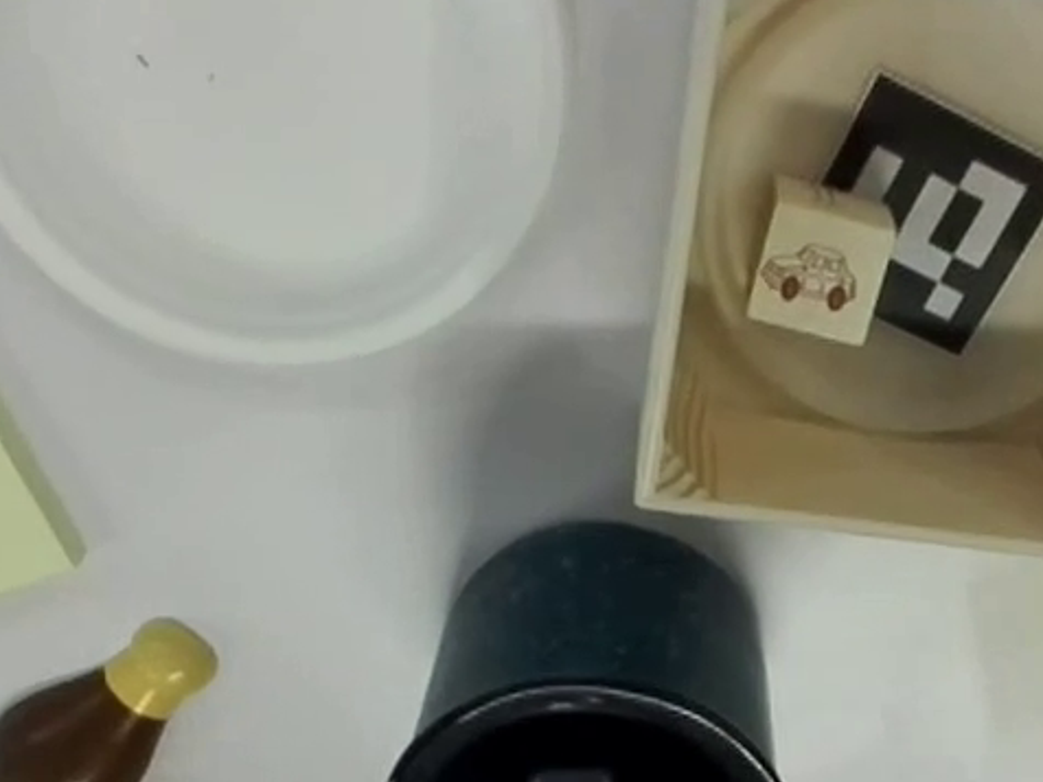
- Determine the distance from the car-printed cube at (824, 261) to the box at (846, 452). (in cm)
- 5.9cm
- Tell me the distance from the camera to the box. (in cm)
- 42.3cm
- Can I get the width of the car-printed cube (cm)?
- 2.9cm
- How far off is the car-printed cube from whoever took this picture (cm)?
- 38.2cm
